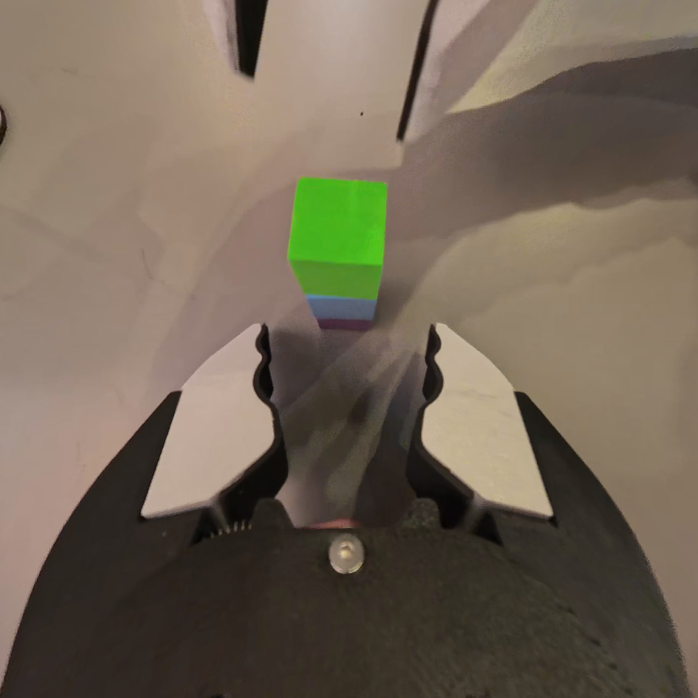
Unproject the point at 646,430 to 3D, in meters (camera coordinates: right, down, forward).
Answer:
(0.147, 0.040, 0.145)

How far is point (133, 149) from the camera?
0.555 ft

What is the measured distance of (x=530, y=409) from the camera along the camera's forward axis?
8.2 cm

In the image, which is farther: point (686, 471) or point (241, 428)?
point (686, 471)

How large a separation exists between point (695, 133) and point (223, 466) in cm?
31.3

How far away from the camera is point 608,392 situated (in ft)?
0.486

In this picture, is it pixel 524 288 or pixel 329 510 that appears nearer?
pixel 329 510

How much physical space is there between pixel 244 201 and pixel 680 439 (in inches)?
10.10

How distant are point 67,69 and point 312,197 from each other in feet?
0.756

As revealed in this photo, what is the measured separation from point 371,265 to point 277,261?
96mm

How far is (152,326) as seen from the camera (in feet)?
0.489

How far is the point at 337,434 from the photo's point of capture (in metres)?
0.141

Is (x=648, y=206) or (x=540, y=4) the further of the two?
(x=540, y=4)

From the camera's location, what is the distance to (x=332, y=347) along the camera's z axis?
149mm

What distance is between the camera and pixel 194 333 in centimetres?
14.9

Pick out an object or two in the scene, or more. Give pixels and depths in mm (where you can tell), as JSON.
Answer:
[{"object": "green cube", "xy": [338, 226], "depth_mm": 78}, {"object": "purple cube", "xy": [343, 324]}, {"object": "grey table", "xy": [113, 264], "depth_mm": 155}]

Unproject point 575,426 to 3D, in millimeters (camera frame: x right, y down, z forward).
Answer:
(111, 38, 144)

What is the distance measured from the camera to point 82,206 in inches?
6.34
